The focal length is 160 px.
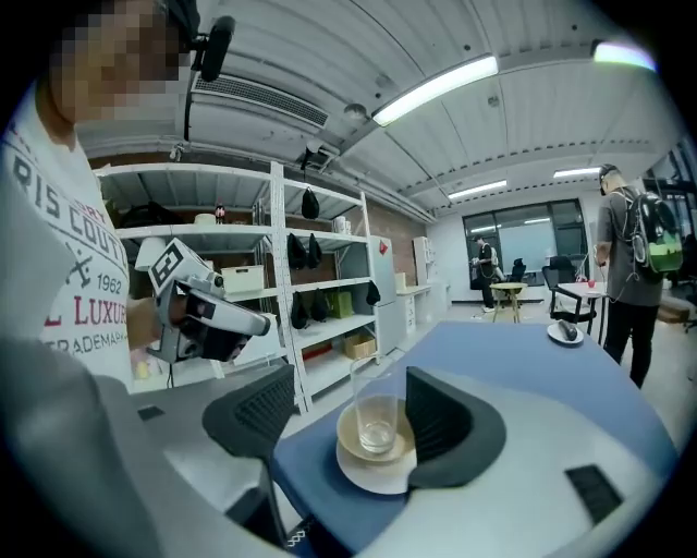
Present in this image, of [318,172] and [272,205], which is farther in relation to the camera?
[318,172]

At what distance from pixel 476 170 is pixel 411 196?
1386 millimetres

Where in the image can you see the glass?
(377, 405)

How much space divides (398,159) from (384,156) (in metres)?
0.252

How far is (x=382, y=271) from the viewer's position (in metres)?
1.984

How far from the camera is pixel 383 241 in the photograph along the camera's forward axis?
6.626 ft

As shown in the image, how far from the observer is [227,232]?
842 millimetres

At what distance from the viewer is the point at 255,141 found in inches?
48.02

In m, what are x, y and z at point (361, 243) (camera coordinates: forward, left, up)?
(1.860, -0.141, 0.452)

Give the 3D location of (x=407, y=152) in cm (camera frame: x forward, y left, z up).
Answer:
(201.6, -89.2, 197.7)

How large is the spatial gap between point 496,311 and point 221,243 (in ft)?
11.548

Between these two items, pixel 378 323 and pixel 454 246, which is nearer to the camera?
pixel 378 323

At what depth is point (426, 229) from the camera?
4767 millimetres

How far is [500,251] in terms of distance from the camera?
3565mm

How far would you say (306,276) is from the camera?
1915mm

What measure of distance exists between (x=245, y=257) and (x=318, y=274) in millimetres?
870

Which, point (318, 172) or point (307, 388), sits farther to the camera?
point (318, 172)

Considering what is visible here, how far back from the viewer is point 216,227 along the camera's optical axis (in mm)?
801
